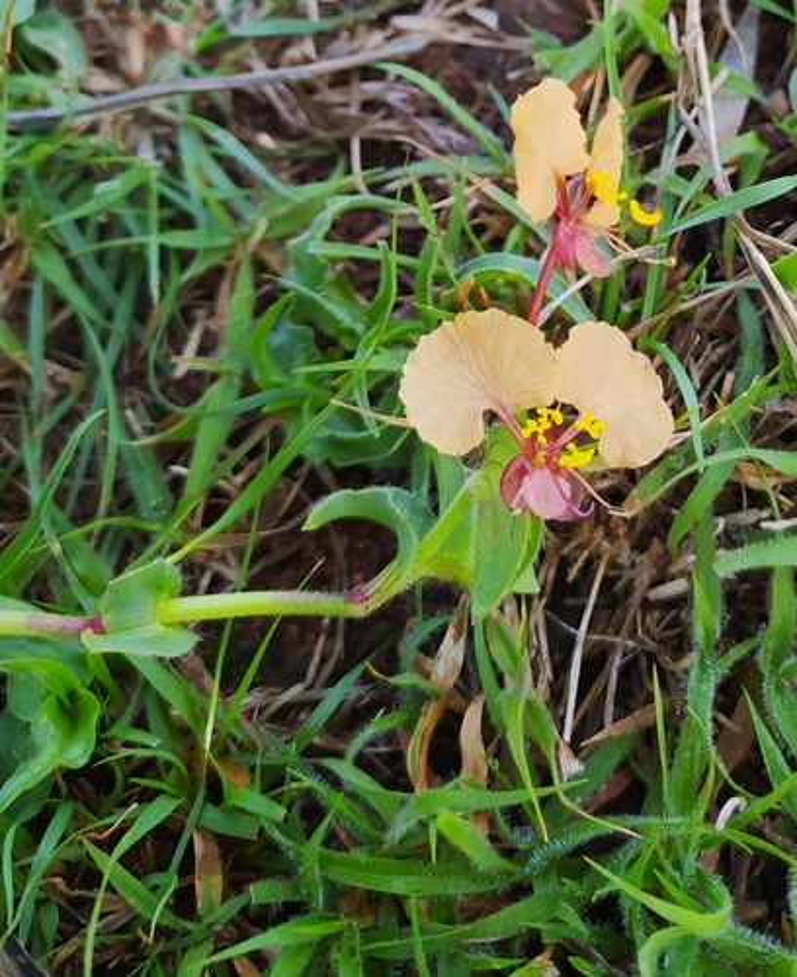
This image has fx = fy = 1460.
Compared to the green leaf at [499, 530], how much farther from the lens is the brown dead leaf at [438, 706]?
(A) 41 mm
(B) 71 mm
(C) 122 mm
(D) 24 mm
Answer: (D) 24 mm
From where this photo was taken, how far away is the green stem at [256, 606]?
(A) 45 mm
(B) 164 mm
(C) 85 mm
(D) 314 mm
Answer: (B) 164 mm
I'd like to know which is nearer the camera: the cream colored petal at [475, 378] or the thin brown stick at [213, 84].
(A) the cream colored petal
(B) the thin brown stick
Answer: (A) the cream colored petal
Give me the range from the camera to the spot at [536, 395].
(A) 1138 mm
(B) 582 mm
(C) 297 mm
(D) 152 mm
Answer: (D) 152 mm
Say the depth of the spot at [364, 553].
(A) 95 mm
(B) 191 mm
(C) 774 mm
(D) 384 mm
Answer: (B) 191 mm
